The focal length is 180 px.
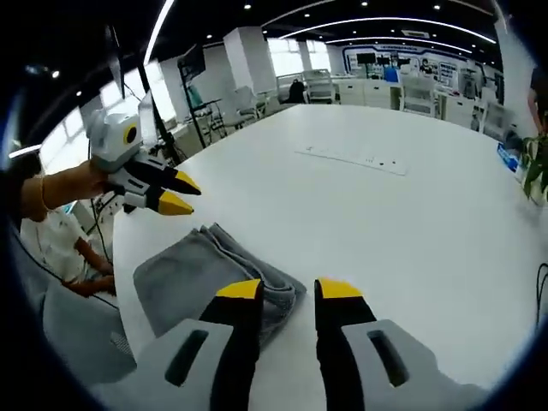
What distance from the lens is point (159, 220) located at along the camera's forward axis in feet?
1.255

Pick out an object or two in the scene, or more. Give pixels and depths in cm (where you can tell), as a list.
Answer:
- towel (201, 275): 20.3 cm
- seated person (64, 248)

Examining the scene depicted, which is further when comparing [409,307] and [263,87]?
[263,87]

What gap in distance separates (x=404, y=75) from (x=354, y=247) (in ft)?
8.659

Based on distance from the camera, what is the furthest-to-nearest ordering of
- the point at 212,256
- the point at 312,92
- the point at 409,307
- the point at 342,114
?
the point at 312,92 > the point at 342,114 > the point at 212,256 > the point at 409,307

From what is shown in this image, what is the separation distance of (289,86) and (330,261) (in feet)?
10.161

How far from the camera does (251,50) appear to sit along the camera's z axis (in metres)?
3.128

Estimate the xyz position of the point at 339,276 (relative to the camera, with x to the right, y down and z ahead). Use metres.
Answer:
(0.070, 0.093, 0.200)

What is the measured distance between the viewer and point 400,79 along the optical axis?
1606mm

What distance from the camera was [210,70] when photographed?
354.4 centimetres

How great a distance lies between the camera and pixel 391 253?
0.663ft

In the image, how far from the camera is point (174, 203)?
0.192m

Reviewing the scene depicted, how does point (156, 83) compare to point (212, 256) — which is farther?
point (156, 83)

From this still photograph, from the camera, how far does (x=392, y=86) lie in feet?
5.896

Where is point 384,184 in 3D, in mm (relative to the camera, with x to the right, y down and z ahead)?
(195, -31, 309)

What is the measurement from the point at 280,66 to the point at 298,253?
5666 millimetres

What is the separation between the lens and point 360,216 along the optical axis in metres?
0.266

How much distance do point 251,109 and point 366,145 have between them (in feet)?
10.223
